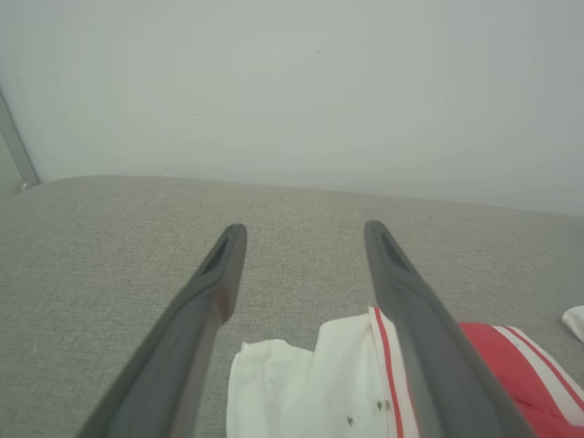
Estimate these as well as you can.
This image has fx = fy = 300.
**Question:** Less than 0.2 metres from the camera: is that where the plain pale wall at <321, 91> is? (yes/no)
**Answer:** No.

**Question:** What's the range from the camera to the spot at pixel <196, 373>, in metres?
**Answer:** Around 0.067 metres.

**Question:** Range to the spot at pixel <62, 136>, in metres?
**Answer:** Around 0.571 metres.

